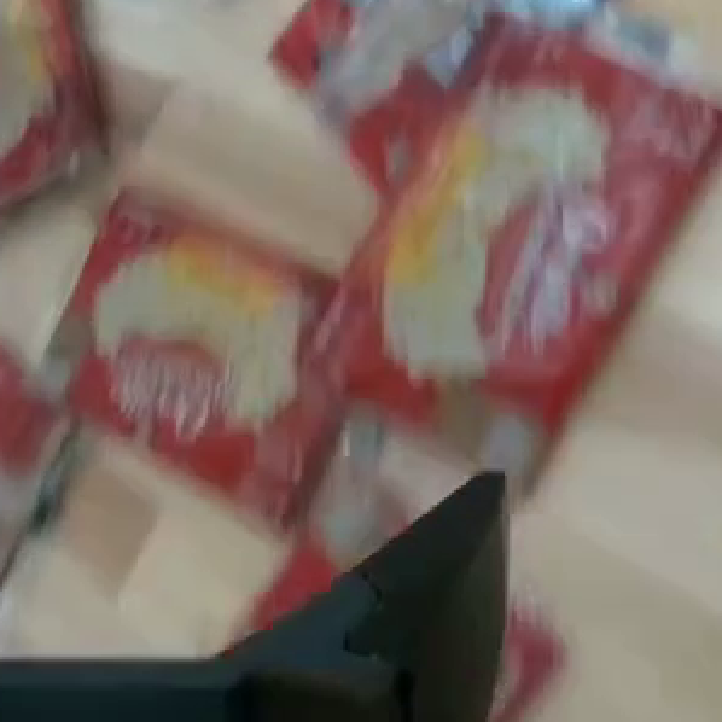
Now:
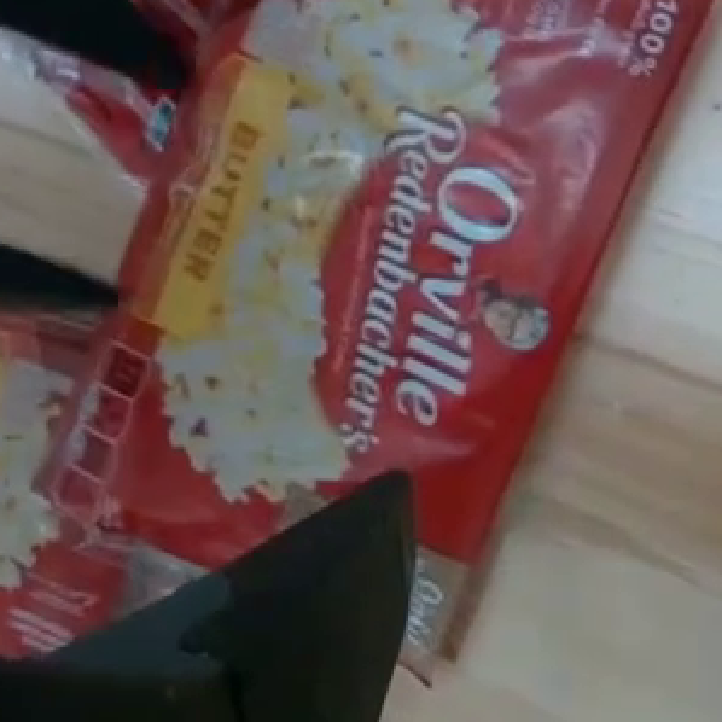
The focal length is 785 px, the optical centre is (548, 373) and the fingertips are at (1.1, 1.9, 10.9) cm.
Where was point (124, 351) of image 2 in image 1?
[360, 288]
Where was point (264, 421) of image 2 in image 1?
[440, 340]
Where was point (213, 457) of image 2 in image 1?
[406, 358]
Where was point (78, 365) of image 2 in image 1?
[325, 296]
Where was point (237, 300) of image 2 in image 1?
[434, 266]
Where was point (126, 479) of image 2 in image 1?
[351, 365]
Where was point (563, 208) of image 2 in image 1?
[637, 238]
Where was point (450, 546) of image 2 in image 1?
[537, 423]
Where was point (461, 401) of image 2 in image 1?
[559, 342]
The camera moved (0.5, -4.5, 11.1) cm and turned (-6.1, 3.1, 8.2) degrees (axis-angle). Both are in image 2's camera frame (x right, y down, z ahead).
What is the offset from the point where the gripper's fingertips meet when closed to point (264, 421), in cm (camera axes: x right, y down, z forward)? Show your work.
In image 1: (440, 340)
Lens distortion: small
Corrected for the turn = (440, 340) rotated by (6.1, -3.1, -8.2) degrees = (386, 274)
Parallax in y = 274 - 421 = -147 px
Pixels from centre = 274 - 373 = -99 px
Depth = (focal length × move down - pixels from centre × move ahead) / parallax = (785 × (-4.5) - (-99) × 11.1) / (-147) = (-3532.5 - (-1098.9)) / (-147) = -2433.6 / (-147) = 16.6 cm
Right of the camera = (x - centre x) × depth / focal length = (264 - 548) × 16.6 / 785 = -6.0 cm
Down from the camera = (y - centre y) × depth / focal length = (421 - 373) × 16.6 / 785 = 1.0 cm
Offset = (right, down, depth) - fingertips = (-6.0, 1.0, 16.6) - (1.1, 1.9, 10.9) = (-7.1, -0.9, 5.7) cm
Would closing now pinch that exact spot? no
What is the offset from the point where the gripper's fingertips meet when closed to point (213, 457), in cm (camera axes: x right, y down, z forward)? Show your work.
In image 1: (406, 358)
Lens distortion: small
Corrected for the turn = (406, 358) rotated by (6.1, -3.1, -8.2) degrees = (354, 297)
Parallax in y = 297 - 457 = -160 px
Pixels from centre = 297 - 373 = -76 px
Depth = (focal length × move down - pixels from centre × move ahead) / parallax = (785 × (-4.5) - (-76) × 11.1) / (-160) = (-3532.5 - (-843.6)) / (-160) = -2688.9 / (-160) = 16.8 cm
Right of the camera = (x - centre x) × depth / focal length = (213 - 548) × 16.8 / 785 = -7.2 cm
Down from the camera = (y - centre y) × depth / focal length = (457 - 373) × 16.8 / 785 = 1.8 cm
Offset = (right, down, depth) - fingertips = (-7.2, 1.8, 16.8) - (1.1, 1.9, 10.9) = (-8.3, -0.1, 5.9) cm
Would closing now pinch that exact spot? no
